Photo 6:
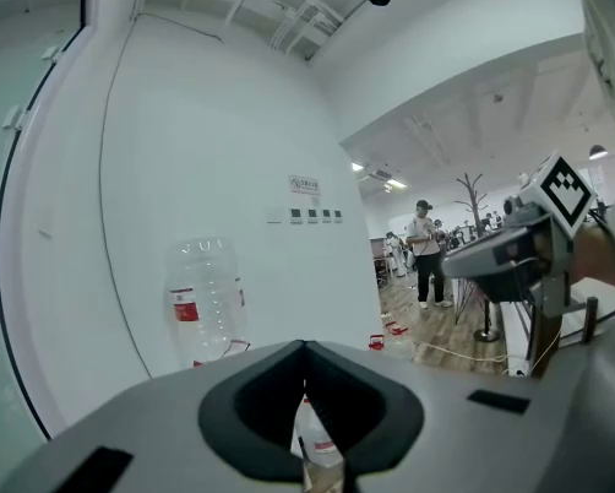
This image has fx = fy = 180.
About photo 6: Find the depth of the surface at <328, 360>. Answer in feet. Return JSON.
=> {"result_ft": 0.3}
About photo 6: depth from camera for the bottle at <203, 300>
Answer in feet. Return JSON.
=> {"result_ft": 1.6}
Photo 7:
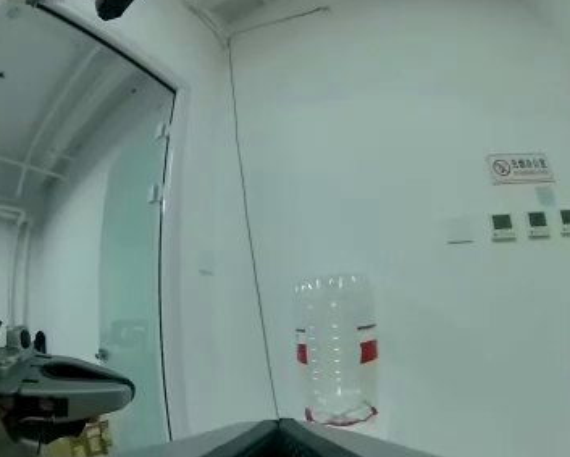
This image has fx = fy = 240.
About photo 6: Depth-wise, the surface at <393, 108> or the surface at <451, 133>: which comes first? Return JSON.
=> {"result": "surface at <393, 108>"}
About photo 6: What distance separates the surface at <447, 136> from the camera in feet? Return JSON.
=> {"result_ft": 12.8}
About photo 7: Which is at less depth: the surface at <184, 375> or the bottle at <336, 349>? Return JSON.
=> {"result": "bottle at <336, 349>"}
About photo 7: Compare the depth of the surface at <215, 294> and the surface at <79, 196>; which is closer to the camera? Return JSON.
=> {"result": "surface at <215, 294>"}
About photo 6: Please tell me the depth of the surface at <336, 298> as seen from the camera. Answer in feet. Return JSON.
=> {"result_ft": 4.0}
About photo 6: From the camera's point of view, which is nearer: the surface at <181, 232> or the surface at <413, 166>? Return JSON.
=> {"result": "surface at <181, 232>"}
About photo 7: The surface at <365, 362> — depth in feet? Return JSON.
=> {"result_ft": 1.8}
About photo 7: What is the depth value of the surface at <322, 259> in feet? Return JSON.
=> {"result_ft": 3.0}
